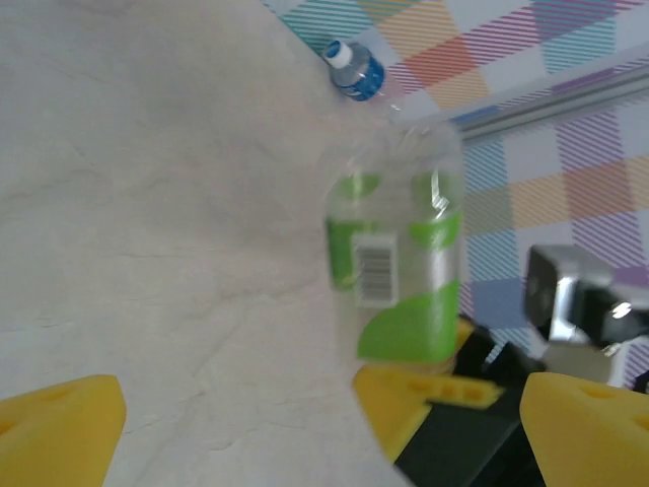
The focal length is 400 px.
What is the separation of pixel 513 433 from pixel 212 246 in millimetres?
264

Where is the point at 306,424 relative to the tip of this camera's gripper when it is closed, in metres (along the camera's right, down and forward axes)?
(-0.013, 0.153, 0.323)

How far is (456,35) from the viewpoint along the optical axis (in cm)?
54.6

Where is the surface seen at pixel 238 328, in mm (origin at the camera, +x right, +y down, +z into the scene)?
(-72, 75, 359)

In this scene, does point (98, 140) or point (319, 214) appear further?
point (319, 214)

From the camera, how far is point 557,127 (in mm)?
705

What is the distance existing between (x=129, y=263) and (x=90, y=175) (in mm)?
66

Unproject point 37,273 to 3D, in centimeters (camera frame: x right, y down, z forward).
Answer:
(-16.8, 1.7, 23.5)

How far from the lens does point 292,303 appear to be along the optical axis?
1.402 ft

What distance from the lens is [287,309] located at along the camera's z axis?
418 millimetres

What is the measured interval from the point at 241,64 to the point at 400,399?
371mm

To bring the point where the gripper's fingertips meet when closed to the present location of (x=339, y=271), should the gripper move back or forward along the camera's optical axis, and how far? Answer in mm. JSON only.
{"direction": "forward", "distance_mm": 79}

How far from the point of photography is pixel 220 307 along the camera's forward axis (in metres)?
0.346

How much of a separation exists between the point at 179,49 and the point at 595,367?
37.8 cm

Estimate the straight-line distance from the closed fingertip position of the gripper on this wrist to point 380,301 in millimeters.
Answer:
81

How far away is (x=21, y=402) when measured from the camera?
7.5cm

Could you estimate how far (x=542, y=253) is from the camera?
0.648ft

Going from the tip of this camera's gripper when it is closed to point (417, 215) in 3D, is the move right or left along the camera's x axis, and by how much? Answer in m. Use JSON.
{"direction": "right", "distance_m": 0.037}

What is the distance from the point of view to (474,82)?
0.654 meters

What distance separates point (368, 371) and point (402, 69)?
1.804ft

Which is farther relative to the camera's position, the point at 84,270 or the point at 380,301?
the point at 84,270

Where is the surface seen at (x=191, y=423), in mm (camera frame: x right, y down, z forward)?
(-98, 138, 305)

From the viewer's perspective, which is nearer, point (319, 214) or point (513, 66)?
point (319, 214)

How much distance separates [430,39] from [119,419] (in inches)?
23.69

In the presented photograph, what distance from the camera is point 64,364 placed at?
0.240 meters

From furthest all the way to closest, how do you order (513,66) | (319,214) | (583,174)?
1. (583,174)
2. (513,66)
3. (319,214)

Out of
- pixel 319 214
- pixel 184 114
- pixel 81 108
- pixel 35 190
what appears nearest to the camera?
pixel 35 190
